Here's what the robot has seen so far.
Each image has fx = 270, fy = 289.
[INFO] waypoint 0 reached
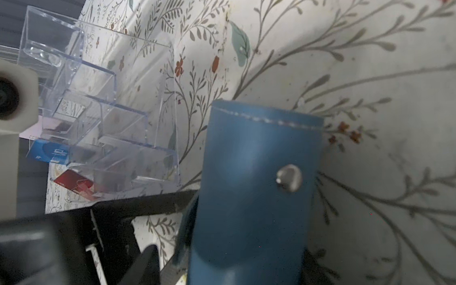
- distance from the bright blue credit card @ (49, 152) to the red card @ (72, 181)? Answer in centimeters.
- 3.6 cm
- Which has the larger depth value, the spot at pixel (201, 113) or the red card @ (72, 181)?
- the red card @ (72, 181)
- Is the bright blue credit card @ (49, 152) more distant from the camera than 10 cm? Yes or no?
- yes
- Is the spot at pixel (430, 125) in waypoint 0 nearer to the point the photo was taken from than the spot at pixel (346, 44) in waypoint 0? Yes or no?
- yes
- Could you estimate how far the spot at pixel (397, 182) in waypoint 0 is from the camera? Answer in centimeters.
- 9.1 cm
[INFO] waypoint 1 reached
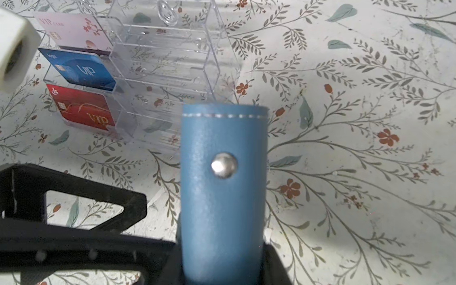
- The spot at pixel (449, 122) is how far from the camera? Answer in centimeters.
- 22.2 cm
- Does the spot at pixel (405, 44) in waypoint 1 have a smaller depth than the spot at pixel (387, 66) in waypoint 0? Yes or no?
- no
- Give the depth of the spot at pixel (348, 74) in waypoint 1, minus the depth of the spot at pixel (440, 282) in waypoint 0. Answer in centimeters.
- 17.4 cm
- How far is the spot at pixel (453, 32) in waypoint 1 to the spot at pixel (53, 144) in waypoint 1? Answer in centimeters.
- 43.6 cm
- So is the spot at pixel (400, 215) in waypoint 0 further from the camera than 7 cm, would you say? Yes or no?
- yes
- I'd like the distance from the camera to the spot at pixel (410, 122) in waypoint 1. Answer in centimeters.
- 23.0 cm
